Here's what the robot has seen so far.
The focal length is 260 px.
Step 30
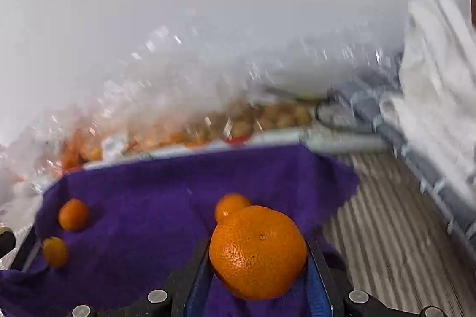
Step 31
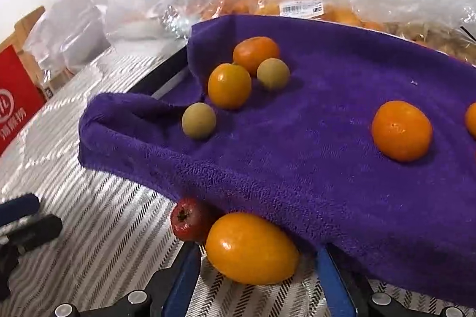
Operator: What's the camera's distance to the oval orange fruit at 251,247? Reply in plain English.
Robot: Seen from the camera, the oval orange fruit at 251,247 lies at a depth of 10.1cm.
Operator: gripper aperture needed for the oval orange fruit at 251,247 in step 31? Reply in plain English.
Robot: In reality, the oval orange fruit at 251,247 in step 31 is 4.1cm wide.
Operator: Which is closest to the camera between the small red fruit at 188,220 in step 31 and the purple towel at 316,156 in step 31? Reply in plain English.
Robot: Of the small red fruit at 188,220 in step 31 and the purple towel at 316,156 in step 31, the camera is closer to the small red fruit.
